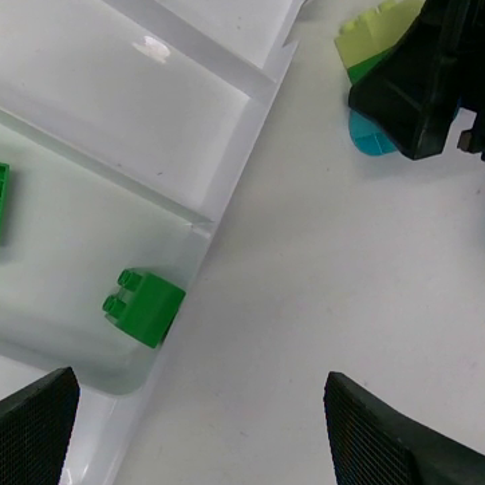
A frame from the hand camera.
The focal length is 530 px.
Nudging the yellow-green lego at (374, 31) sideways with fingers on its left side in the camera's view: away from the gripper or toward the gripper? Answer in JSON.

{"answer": "away from the gripper"}

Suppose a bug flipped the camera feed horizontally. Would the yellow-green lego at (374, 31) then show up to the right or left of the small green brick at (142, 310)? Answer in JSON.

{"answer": "left"}

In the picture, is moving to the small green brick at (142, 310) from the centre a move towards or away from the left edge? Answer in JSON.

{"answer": "towards"}

